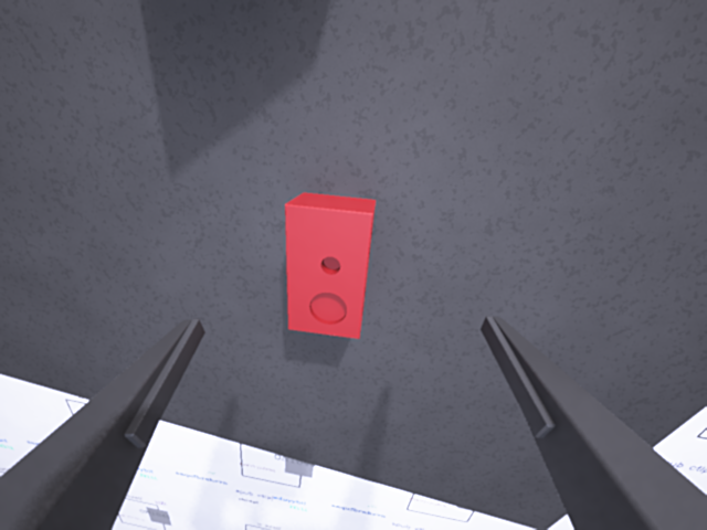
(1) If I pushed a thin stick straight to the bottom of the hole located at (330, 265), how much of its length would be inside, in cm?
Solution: 0.6
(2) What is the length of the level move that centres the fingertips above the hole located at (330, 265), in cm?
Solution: 1.3
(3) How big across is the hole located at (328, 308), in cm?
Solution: 2.0
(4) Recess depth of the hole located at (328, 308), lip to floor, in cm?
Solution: 0.3
